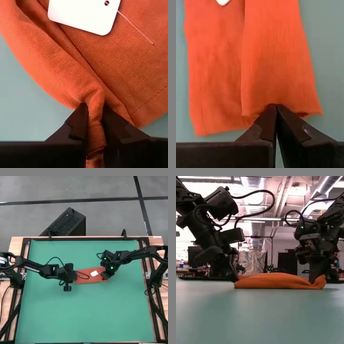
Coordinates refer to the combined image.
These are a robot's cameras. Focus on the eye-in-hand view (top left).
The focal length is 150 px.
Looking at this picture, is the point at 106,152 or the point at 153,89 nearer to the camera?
the point at 106,152

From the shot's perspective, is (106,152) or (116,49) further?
(116,49)

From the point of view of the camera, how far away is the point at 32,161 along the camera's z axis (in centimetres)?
3.4

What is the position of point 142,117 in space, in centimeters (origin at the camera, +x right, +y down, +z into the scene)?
(4.5, 2.7, 12.2)

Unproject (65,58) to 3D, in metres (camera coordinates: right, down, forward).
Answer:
(-0.014, -0.020, 0.118)

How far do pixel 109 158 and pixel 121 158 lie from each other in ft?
0.055

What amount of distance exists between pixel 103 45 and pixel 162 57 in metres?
0.044

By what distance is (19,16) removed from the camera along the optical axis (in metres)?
0.130

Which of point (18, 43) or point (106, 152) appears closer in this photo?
point (106, 152)

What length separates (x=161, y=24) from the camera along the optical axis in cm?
10.6

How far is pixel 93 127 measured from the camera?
0.085m

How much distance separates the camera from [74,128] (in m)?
0.069

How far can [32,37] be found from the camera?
12.3cm

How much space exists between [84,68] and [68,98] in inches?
1.21

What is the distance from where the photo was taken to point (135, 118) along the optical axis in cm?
12.3

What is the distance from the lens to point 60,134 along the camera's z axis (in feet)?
0.208

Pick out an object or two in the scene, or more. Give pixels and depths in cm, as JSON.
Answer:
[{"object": "white tag", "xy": [84, 13], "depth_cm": 12.5}]
